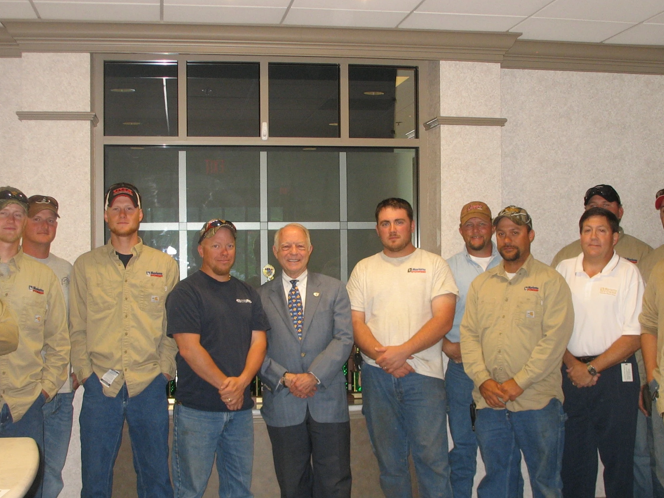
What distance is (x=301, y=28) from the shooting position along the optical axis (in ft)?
15.4

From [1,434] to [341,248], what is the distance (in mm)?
2724

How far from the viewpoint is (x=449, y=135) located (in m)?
4.85

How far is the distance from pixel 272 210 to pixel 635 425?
2868 millimetres

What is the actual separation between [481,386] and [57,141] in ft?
9.70

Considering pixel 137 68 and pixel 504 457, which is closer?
pixel 504 457

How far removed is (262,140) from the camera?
485 centimetres

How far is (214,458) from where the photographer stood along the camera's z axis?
12.2 ft

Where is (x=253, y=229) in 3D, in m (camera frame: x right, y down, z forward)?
(-0.56, -0.14, 5.17)

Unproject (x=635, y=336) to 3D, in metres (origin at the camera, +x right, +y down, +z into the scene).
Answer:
(1.54, 0.45, 3.63)

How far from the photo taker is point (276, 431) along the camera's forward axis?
145 inches

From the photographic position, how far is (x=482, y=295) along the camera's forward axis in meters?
3.75

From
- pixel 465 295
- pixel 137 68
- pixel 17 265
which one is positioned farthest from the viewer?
pixel 137 68

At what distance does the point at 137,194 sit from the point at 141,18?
135 centimetres

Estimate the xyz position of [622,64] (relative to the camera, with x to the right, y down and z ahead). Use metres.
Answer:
(2.08, -1.32, 5.19)

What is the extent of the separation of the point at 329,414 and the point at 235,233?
1.05 meters

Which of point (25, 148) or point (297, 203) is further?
point (297, 203)

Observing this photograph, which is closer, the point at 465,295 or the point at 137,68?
the point at 465,295

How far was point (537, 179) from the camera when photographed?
5.07 meters

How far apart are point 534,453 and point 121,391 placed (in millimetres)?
2114

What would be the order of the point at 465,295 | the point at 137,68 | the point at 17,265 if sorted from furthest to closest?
1. the point at 137,68
2. the point at 465,295
3. the point at 17,265

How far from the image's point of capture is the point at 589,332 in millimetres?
3710

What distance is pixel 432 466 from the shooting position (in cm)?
372
